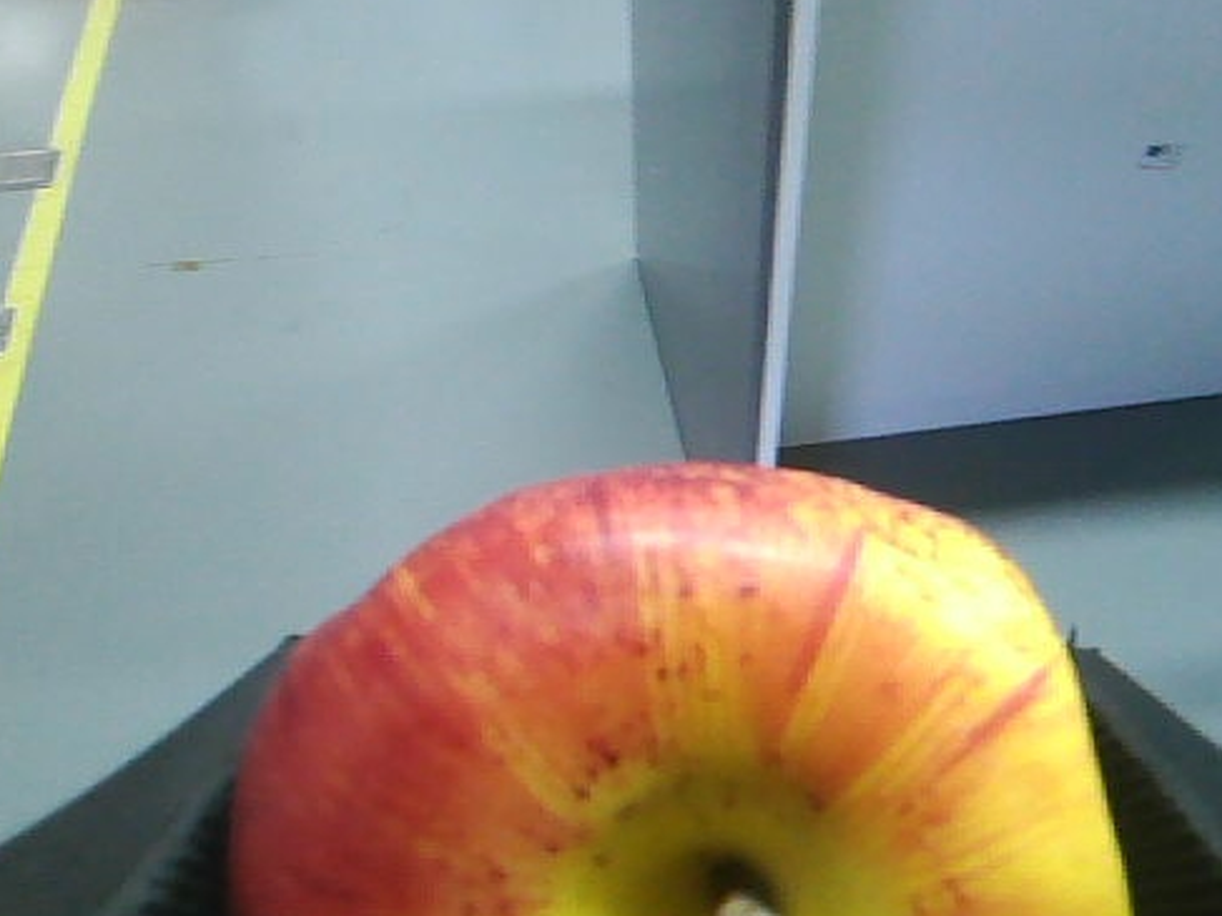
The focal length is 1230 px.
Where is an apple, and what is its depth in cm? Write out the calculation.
Position in the image: (696, 761)
Endpoints: (244, 762), (1095, 762)
Size in the image = 1095 - 244 = 851 px
Actual size ≈ 6.3 cm
Depth = focal length * actual size / size in the image = 1230 * 6.3 / 851 = 9.1 cm
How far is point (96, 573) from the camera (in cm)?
161.0
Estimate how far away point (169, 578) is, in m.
1.605
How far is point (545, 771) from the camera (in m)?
0.086
